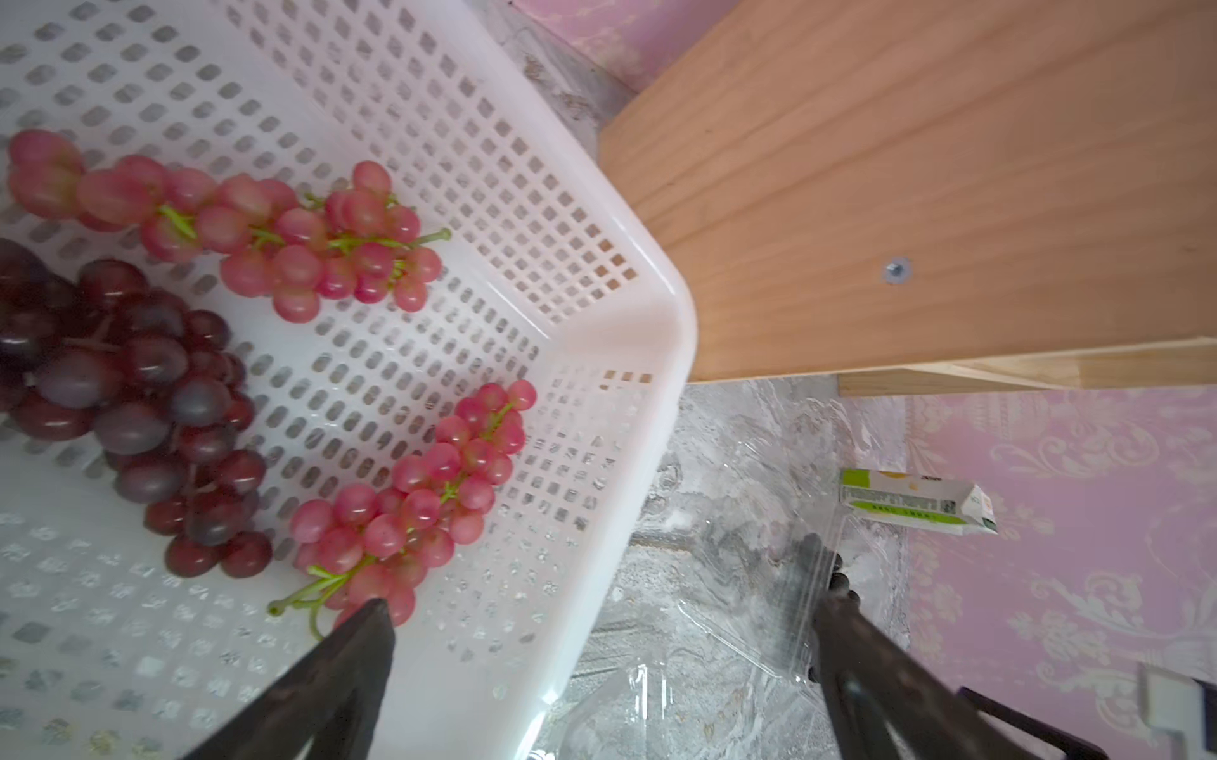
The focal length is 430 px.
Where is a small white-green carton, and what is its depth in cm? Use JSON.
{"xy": [906, 500], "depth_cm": 48.2}
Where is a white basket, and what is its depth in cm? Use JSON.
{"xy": [293, 88], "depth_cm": 22.0}
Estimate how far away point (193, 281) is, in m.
0.20
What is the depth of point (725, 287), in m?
0.24
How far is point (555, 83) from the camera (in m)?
0.34
